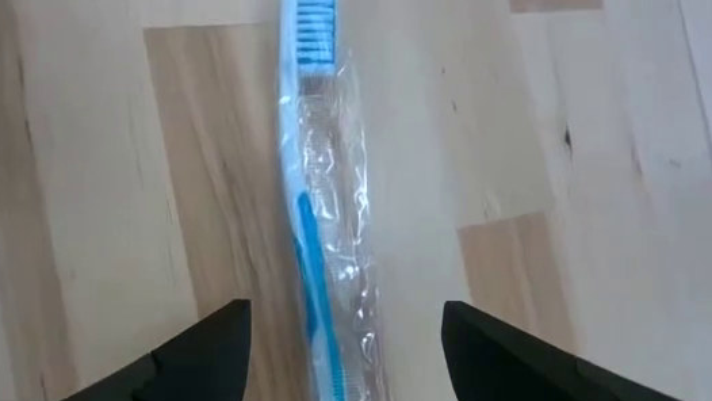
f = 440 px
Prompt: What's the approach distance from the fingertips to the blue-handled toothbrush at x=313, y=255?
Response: The blue-handled toothbrush at x=313, y=255: 17 millimetres.

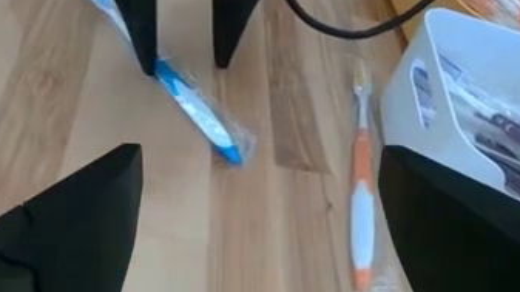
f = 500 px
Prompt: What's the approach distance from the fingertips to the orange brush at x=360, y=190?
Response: The orange brush at x=360, y=190: 185 millimetres.

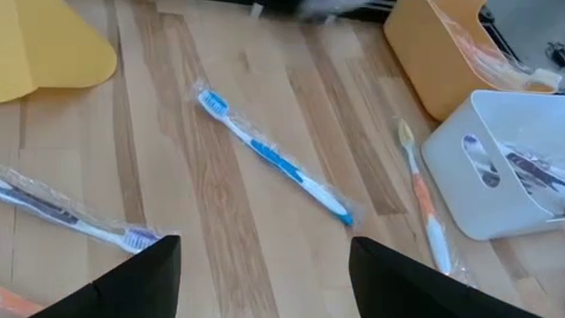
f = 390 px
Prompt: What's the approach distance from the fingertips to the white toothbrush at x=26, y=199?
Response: The white toothbrush at x=26, y=199: 153 millimetres.

